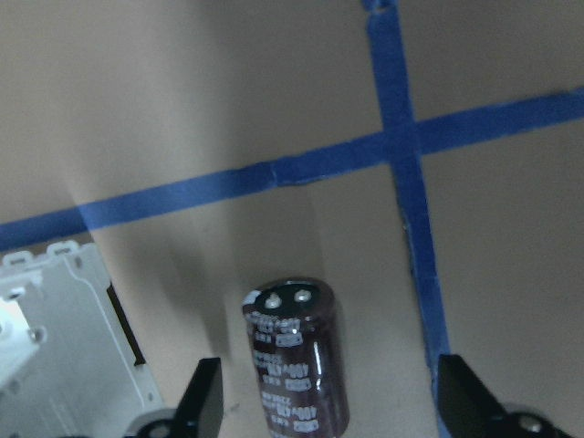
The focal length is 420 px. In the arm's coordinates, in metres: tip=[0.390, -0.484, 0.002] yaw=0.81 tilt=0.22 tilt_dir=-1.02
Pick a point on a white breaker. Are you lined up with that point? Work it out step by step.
White breaker: at (71, 379)
Where the gripper would land: (327, 372)
Error right in the image ≈ -0.076 m
Error up in the image ≈ 0.023 m
Image right, in the arm's axes = (cos(yaw), sin(yaw)) = (cos(0.81), sin(0.81)) = (0.689, 0.724)
Image up, in the arm's axes = (-sin(yaw), cos(yaw)) = (-0.724, 0.689)
Move = error right × image right + error up × image up = -0.076 × (0.689, 0.724) + 0.023 × (-0.724, 0.689) = (-0.069, -0.039) m
Goal = tip + move = (0.390, -0.484) + (-0.069, -0.039) = (0.321, -0.523) m
Length of the move = √((-0.069)² + (-0.039)²) = 0.079 m
Lined up (within 0.02 m)? 0.079 ≥ 0.02, so no
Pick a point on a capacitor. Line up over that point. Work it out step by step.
Capacitor: at (288, 312)
Where the gripper would land: (327, 372)
Error right in the image ≈ -0.013 m
Error up in the image ≈ 0.038 m
Image right, in the arm's axes = (cos(yaw), sin(yaw)) = (cos(0.81), sin(0.81)) = (0.689, 0.724)
Image up, in the arm's axes = (-sin(yaw), cos(yaw)) = (-0.724, 0.689)
Move = error right × image right + error up × image up = -0.013 × (0.689, 0.724) + 0.038 × (-0.724, 0.689) = (-0.036, 0.017) m
Goal = tip + move = (0.390, -0.484) + (-0.036, 0.017) = (0.354, -0.467) m
Length of the move = √((-0.036)² + 0.017²) = 0.040 m
Lined up before moving (within 0.02 m)? 0.040 ≥ 0.02, so no
